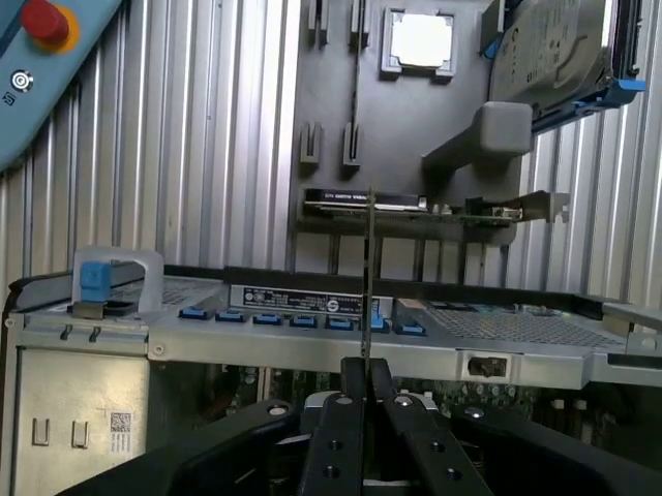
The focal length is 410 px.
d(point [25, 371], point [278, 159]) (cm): 24.3
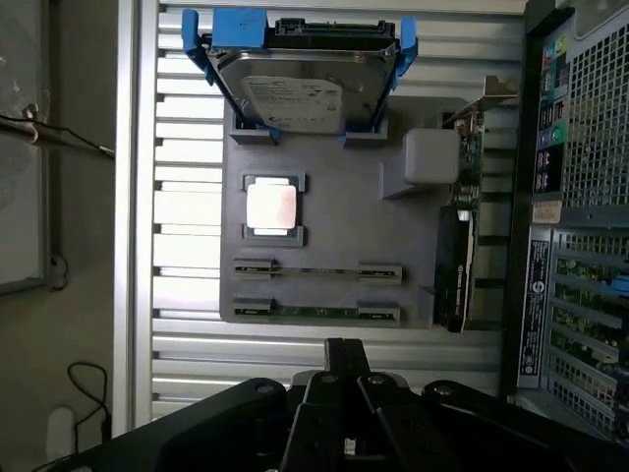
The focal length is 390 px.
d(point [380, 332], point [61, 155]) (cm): 122.5
